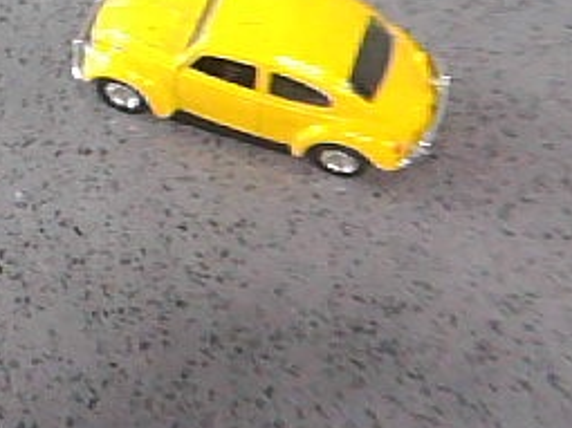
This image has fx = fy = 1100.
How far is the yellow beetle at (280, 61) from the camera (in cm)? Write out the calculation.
Actual size ≈ 10.8 cm
Endpoints: (94, 7), (443, 110)
Size in pixels = √((443 - 94)² + (110 - 7)²) = 364 px
Distance = focal length · actual size / size in pixels = 1100 · 10.8 / 364 = 32.6 cm
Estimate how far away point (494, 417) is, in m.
0.30
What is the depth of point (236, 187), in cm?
33.1
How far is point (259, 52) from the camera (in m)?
0.31
